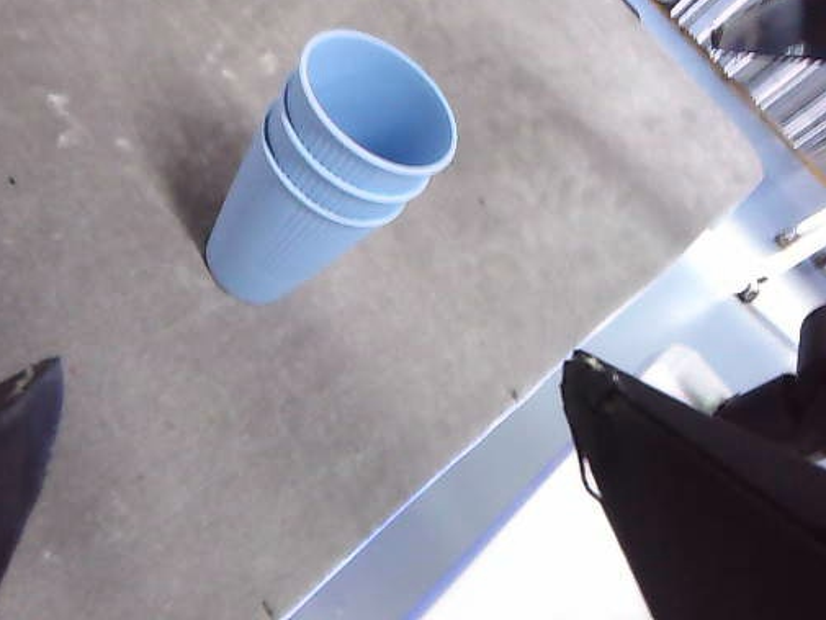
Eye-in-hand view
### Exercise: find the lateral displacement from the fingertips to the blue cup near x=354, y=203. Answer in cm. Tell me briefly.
Maybe 1.7 centimetres right.

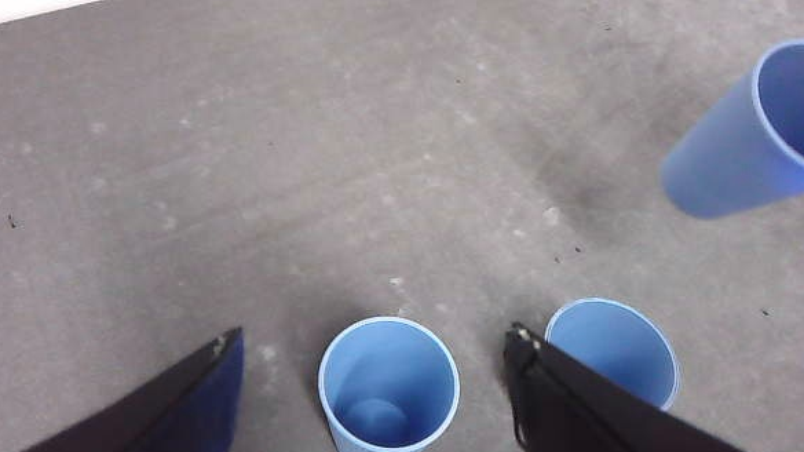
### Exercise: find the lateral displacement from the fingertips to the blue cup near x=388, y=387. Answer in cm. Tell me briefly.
Maybe 0.9 centimetres right.

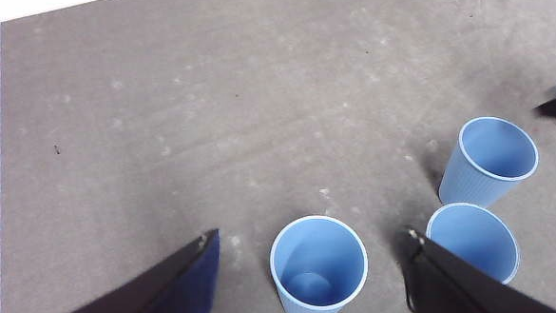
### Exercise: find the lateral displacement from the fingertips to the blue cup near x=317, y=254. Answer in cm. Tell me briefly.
Maybe 0.7 centimetres right.

